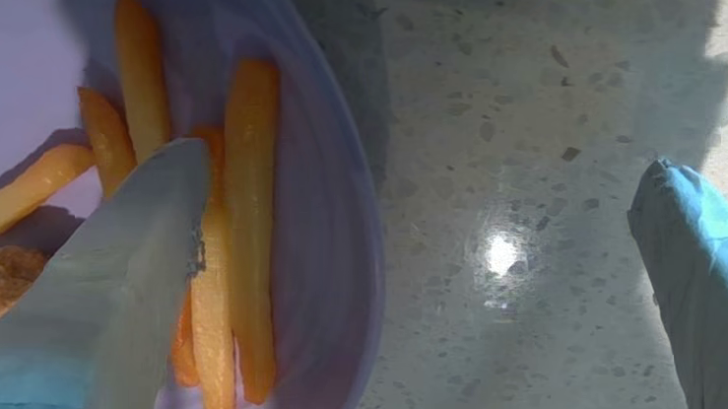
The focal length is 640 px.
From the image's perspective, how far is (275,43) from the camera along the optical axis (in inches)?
4.89

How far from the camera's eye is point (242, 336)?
157mm

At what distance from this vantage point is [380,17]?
0.128 metres

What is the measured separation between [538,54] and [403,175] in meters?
0.039

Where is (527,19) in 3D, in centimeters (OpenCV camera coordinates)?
(3.2, -3.6, 12.4)

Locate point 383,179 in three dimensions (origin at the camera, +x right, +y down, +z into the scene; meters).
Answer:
(0.004, -0.006, 0.146)

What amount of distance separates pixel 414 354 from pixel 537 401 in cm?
3.7

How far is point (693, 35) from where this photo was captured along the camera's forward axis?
0.396 ft

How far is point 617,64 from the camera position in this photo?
126 mm

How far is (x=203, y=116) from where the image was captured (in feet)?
0.454

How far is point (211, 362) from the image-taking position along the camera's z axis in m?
0.159

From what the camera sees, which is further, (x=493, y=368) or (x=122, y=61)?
(x=493, y=368)

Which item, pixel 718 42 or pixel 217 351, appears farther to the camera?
pixel 217 351

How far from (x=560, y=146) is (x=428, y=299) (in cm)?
5.2

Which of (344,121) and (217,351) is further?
(217,351)

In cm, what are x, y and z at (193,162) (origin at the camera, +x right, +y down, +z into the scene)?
(-3.3, -0.8, 12.3)

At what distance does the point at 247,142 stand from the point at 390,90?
0.105ft

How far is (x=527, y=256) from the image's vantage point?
0.151m

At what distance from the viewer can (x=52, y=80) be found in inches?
5.54

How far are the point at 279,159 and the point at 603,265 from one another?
3.14 inches

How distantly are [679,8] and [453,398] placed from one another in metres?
0.115
